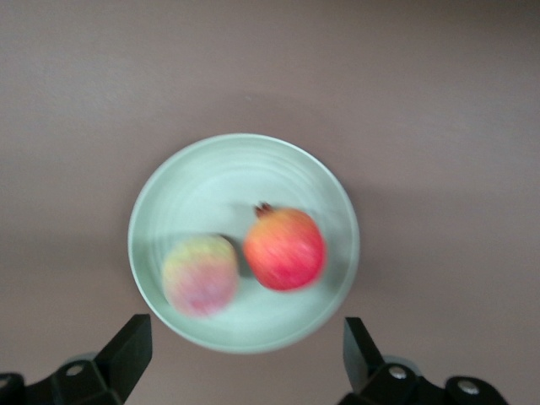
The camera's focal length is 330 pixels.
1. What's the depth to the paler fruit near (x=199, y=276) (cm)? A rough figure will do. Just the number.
29
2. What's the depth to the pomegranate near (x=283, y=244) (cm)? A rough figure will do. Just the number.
28
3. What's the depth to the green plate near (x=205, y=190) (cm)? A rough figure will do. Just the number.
33
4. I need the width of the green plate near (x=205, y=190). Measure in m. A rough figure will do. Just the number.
0.23
